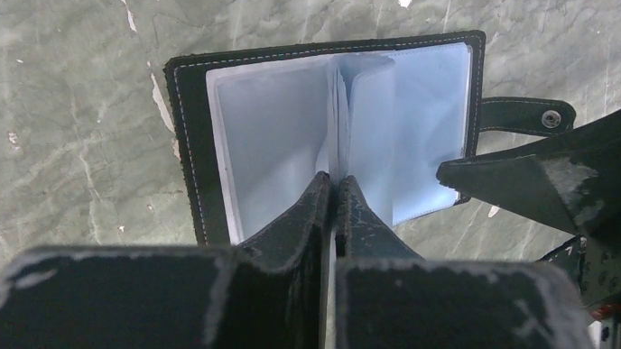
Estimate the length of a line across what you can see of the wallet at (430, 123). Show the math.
Physical span ≈ 19.7 cm
Edge pixels: (180, 153), (572, 107)
Span in the image = sqrt((572 - 180)^2 + (153 - 107)^2) = 395 px
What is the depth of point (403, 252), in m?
0.077
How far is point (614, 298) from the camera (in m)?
0.151
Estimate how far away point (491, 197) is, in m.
0.196
